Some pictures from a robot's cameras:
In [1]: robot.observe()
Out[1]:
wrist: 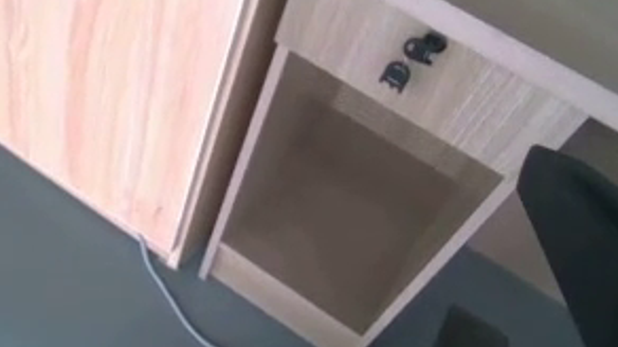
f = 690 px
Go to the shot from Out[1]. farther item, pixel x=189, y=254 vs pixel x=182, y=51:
pixel x=189, y=254
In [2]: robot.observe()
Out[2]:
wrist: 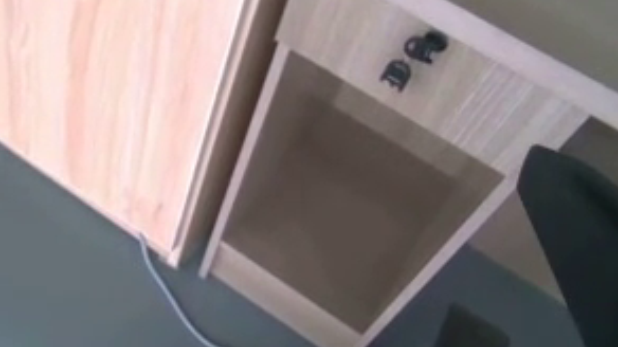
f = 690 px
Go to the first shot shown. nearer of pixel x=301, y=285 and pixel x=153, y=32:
pixel x=153, y=32
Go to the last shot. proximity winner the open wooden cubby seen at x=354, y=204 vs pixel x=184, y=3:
pixel x=184, y=3
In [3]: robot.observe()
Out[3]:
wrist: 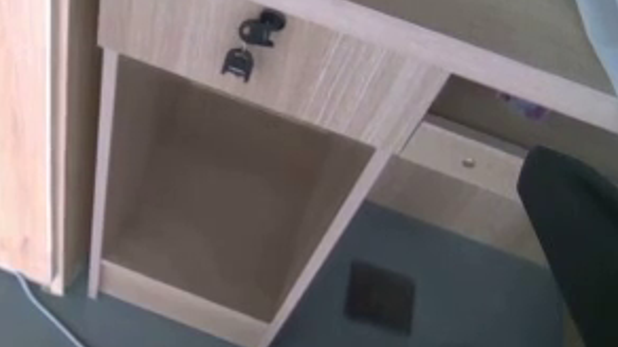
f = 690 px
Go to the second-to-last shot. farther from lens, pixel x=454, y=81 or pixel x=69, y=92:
pixel x=69, y=92
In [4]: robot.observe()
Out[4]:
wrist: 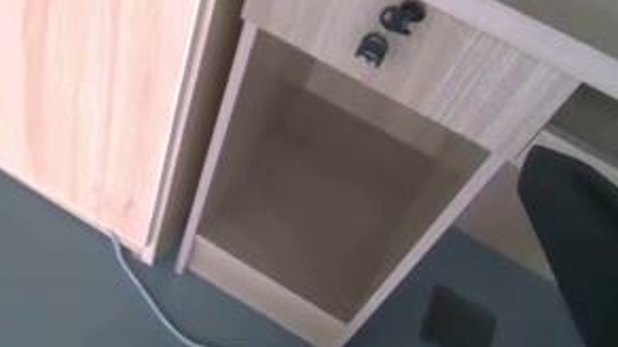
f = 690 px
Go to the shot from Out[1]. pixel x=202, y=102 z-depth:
80.7 centimetres
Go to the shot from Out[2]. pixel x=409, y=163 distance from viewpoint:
125.4 centimetres
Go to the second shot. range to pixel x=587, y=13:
65.3 centimetres
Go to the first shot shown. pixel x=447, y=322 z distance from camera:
122.7 centimetres
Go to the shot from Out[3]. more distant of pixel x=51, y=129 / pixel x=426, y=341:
pixel x=426, y=341
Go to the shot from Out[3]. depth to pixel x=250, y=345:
102.3 centimetres
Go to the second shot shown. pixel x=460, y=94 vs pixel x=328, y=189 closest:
pixel x=460, y=94
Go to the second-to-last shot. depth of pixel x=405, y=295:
118.0 centimetres
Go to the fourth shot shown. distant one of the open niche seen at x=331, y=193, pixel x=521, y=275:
pixel x=521, y=275
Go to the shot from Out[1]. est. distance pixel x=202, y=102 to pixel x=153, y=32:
9.8 centimetres
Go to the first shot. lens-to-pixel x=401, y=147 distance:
126.1 centimetres
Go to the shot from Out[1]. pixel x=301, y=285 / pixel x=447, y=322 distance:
31.7 centimetres
